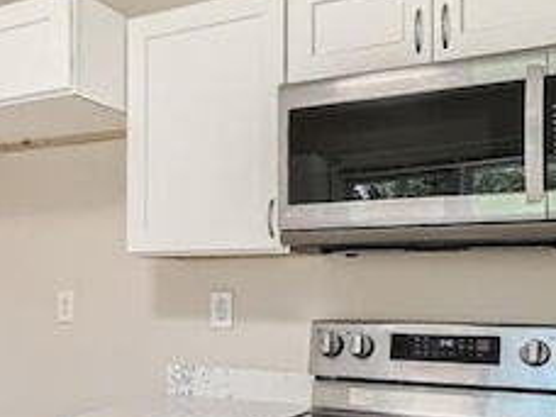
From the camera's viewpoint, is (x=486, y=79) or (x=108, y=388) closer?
(x=486, y=79)

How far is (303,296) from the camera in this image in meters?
2.24

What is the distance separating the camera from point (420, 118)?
1.73 meters

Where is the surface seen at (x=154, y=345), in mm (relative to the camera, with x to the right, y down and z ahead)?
(-424, 480, 2504)

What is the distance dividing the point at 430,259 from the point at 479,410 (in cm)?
45

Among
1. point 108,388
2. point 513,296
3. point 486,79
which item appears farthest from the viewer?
point 108,388

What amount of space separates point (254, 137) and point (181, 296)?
72 cm

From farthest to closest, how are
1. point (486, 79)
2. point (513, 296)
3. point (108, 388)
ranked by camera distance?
point (108, 388), point (513, 296), point (486, 79)

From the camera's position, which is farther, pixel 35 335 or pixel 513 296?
pixel 35 335

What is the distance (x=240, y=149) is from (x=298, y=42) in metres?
0.32

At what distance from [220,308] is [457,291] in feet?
2.59

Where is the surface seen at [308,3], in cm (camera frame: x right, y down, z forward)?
(8, -52, 198)

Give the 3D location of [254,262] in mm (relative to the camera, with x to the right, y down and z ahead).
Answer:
(-71, 180, 2339)

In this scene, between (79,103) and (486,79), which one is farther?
(79,103)

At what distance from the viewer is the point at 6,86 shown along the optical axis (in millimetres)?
2246

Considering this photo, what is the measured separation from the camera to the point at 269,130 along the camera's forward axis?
1998mm

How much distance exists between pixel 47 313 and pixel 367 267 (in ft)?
4.26

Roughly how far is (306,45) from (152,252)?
28.7 inches

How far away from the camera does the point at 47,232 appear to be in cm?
278

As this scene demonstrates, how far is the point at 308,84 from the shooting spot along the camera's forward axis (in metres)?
1.86

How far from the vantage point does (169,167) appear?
2133mm

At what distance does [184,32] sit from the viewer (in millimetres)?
2161

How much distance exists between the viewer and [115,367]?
257 centimetres
